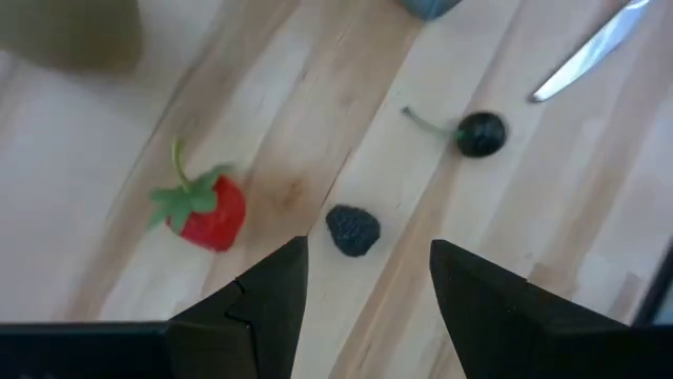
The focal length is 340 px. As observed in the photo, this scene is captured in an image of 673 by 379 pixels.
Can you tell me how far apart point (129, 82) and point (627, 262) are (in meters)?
0.310

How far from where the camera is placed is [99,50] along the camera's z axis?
119mm

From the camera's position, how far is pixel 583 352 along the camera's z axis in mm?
49

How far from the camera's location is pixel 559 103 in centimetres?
20.0

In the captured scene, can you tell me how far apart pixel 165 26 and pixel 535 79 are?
0.194 meters

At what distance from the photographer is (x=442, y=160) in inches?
7.28

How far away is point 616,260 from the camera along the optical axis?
224 mm

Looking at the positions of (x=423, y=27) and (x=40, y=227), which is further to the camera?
(x=423, y=27)

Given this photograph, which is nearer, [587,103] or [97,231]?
[97,231]

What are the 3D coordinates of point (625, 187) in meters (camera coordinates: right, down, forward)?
(0.186, -0.003, 0.219)

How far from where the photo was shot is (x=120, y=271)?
0.498 ft

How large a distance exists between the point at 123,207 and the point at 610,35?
28.2cm

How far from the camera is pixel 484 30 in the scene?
0.183 meters

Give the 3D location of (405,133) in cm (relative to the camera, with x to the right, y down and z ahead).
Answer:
(3.4, -3.1, 17.8)

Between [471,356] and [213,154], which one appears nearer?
[471,356]

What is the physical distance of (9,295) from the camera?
0.142m

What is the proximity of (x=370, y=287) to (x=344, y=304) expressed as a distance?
1.7 cm
